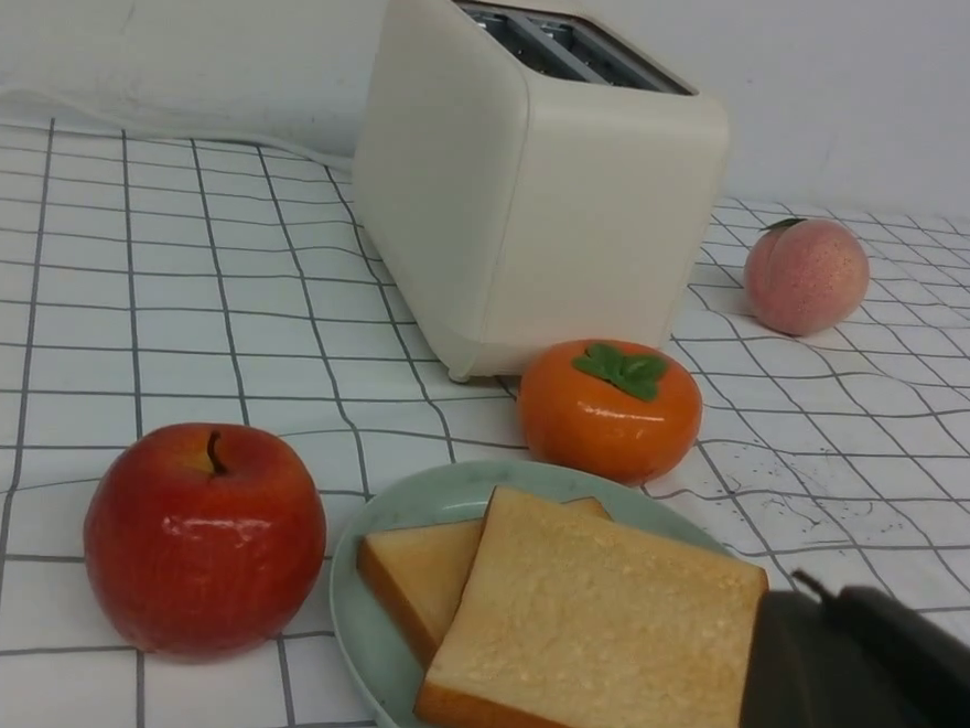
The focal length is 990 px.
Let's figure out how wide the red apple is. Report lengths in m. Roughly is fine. approx. 0.08 m
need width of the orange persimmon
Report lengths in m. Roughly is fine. approx. 0.09 m
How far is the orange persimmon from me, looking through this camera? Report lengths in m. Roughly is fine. approx. 0.45 m
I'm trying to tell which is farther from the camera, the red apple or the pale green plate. the pale green plate
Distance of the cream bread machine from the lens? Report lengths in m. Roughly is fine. approx. 0.45 m
